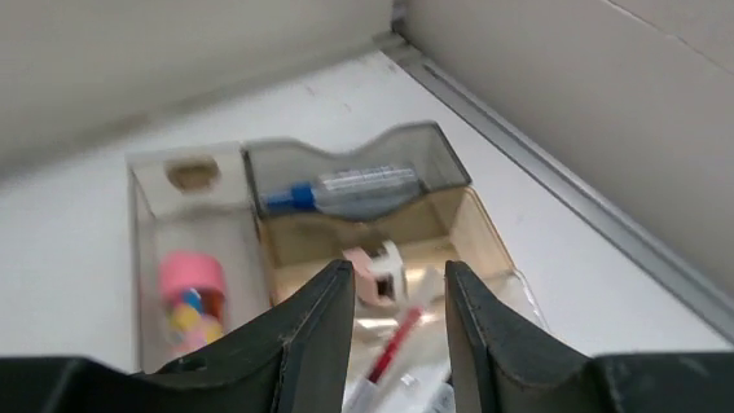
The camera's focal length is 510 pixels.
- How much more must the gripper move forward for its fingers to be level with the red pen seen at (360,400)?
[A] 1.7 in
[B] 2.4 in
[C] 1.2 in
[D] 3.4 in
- [C] 1.2 in
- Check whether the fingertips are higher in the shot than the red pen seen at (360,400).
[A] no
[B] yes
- [B] yes
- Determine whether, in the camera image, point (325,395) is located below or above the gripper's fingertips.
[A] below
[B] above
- [A] below
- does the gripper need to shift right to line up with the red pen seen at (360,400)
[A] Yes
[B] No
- [B] No
